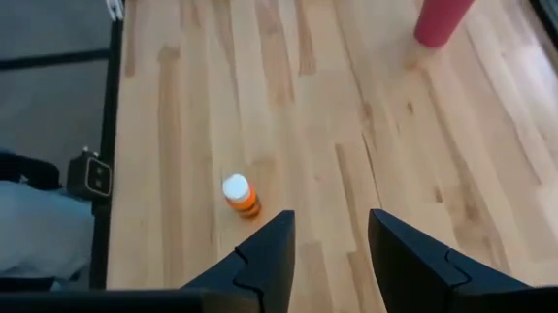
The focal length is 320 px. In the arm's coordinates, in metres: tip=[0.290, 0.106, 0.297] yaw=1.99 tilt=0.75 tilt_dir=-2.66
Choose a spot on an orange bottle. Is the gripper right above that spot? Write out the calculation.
Orange bottle: pixel (240, 193)
Where the gripper would land: (331, 280)
Gap right in the image ≈ -0.095 m
Gap up in the image ≈ 0.081 m
Image right, in the arm's axes = (cos(yaw), sin(yaw)) = (cos(1.99), sin(1.99)) = (-0.407, 0.913)
Image up, in the arm's axes = (-sin(yaw), cos(yaw)) = (-0.913, -0.407)
Move = gap right × image right + gap up × image up = -0.095 × (-0.407, 0.913) + 0.081 × (-0.913, -0.407) = (-0.035, -0.120) m
New position = tip + move = (0.290, 0.106) + (-0.035, -0.120) = (0.255, -0.014) m
Length of the move = √((-0.035)² + (-0.120)²) = 0.125 m
Lined up (within 0.02 m)? 0.125 ≥ 0.02, so no
